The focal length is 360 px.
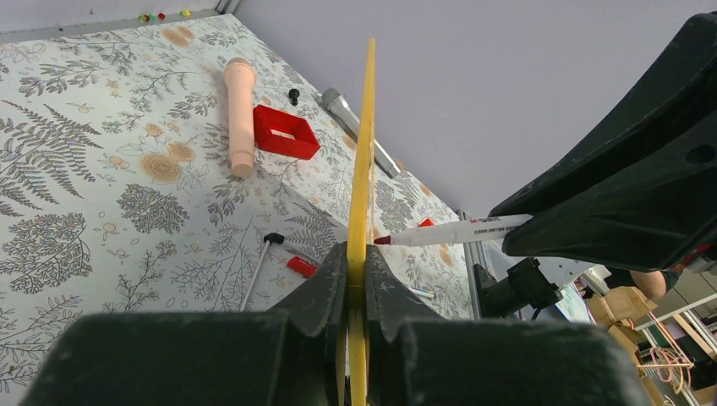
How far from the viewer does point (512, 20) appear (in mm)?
723

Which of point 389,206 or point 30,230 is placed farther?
point 389,206

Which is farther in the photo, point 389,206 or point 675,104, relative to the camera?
point 389,206

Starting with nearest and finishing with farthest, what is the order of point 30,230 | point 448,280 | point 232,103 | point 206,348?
point 206,348
point 30,230
point 232,103
point 448,280

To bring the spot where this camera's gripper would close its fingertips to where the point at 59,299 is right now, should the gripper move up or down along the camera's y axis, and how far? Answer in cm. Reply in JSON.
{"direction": "down", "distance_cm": 4.6}

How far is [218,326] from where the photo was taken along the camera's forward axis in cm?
3.4

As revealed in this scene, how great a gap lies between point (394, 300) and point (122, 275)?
28.6 centimetres

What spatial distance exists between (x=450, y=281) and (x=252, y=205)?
1.319 ft

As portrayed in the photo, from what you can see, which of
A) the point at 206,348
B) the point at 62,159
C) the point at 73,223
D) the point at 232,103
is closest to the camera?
the point at 206,348

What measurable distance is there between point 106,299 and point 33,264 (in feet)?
0.171

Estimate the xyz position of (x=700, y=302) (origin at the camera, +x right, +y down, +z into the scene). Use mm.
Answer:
(2312, 648, 2446)

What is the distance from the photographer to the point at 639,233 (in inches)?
6.52

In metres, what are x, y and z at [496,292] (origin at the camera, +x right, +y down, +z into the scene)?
(0.259, 0.162, 0.688)

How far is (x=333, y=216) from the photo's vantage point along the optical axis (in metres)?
0.548

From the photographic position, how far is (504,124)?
83.3 cm

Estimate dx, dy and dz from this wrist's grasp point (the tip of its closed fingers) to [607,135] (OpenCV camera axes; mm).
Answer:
(114, -51, 14)

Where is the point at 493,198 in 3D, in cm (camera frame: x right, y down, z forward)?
(34.3, -2.2, 93.4)

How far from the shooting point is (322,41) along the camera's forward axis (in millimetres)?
792

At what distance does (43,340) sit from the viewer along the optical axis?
0.762 feet

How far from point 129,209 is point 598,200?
1.175 feet

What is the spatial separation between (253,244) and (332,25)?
567 millimetres

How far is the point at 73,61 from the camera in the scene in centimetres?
39.4

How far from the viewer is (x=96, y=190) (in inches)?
12.55

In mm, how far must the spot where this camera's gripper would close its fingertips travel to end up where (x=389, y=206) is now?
554

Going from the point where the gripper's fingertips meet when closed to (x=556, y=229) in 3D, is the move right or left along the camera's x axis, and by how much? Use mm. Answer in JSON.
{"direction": "right", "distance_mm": 89}

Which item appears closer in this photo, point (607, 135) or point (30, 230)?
point (607, 135)

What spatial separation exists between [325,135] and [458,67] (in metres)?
0.335
